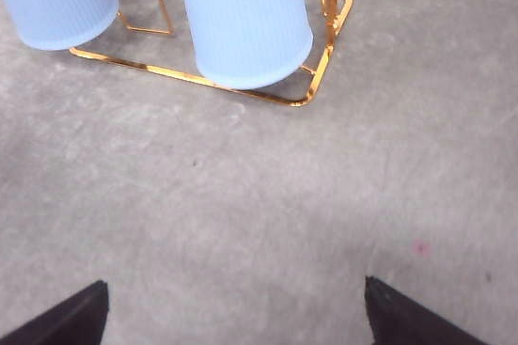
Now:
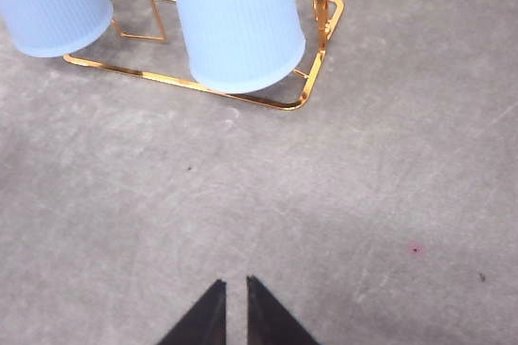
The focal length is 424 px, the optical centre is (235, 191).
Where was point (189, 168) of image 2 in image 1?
[194, 164]
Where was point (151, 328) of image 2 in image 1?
[155, 323]
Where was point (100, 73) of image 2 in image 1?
[105, 66]
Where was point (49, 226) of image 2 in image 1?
[54, 219]
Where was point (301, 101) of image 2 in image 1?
[308, 98]
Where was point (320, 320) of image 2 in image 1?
[324, 317]
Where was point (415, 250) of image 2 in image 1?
[420, 249]
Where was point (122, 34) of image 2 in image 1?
[128, 27]
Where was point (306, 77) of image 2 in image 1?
[313, 73]
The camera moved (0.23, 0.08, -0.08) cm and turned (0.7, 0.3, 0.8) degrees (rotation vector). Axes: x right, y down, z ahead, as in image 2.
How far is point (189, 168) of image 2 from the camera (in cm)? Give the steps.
Same point in image 1: (194, 164)
Lens distortion: small
With the camera's turn undone = (194, 164) rotated by (-0.7, -0.3, -0.8) degrees = (191, 170)
Disparity in x = 191 − 189 = 2 px, too small to triangulate
Depth ≈ 30.7 cm
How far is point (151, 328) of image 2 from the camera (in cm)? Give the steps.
Same point in image 1: (155, 323)
Lens distortion: small
With the camera's turn undone = (155, 323) rotated by (-0.7, -0.3, -0.8) degrees = (154, 330)
Disparity in x = 154 − 151 = 3 px, too small to triangulate
Depth ≈ 25.3 cm
